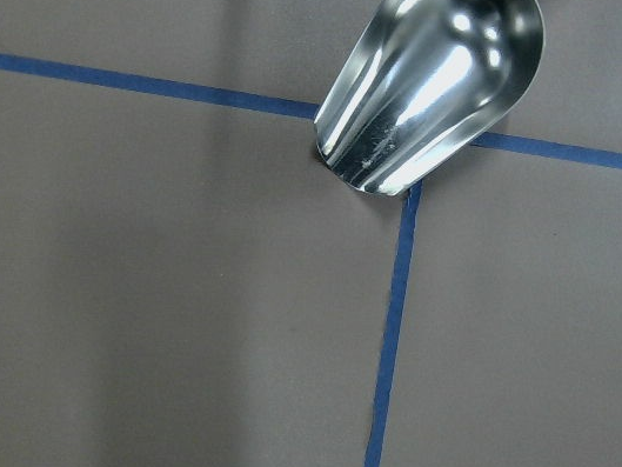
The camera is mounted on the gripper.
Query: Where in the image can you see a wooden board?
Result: I can't answer that: there isn't a wooden board in the photo.
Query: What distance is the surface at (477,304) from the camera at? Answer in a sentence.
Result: The surface at (477,304) is at a depth of 13.6 in.
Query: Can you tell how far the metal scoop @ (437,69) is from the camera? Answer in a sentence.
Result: Measured from the camera, the metal scoop @ (437,69) is 12.5 in away.
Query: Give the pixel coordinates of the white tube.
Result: I can't see the white tube here.
